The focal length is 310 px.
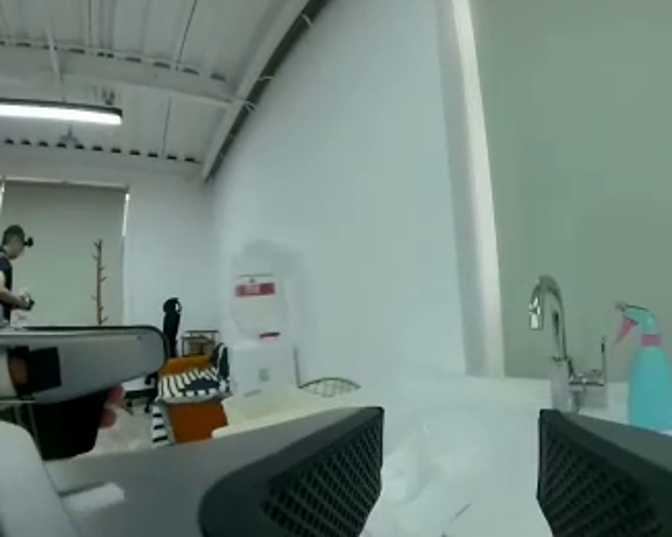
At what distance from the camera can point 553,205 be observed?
61.2 cm

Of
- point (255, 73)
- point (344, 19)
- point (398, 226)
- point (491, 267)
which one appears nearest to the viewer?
point (491, 267)

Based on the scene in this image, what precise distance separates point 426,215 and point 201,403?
67.17 inches

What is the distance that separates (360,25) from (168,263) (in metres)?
3.72

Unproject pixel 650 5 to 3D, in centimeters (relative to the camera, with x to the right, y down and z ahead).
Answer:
(66.3, -65.5, 34.2)

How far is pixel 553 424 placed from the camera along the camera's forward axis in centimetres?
7.1

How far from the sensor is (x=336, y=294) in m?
1.23

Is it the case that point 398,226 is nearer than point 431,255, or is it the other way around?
point 431,255

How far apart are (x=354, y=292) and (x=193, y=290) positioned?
3.55 metres

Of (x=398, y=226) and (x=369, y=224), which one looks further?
(x=369, y=224)

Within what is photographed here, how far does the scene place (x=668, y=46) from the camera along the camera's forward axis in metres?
0.33

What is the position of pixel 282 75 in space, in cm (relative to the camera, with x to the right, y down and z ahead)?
(-44.1, -130.0, 205.2)

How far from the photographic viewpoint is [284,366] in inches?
60.72

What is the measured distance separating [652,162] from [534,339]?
51.0cm

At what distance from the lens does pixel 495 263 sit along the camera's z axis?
752 mm

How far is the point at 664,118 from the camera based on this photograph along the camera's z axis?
1.199 feet

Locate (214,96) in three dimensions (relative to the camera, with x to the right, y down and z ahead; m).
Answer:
(-1.088, -1.384, 2.525)

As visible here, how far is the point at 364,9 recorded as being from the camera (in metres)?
1.17

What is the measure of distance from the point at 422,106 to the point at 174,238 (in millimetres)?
4014

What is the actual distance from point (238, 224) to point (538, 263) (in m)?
2.47

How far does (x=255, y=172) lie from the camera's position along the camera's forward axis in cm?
235.9

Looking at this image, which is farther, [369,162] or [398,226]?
[369,162]

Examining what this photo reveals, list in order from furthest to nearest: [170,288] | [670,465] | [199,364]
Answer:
[170,288], [199,364], [670,465]
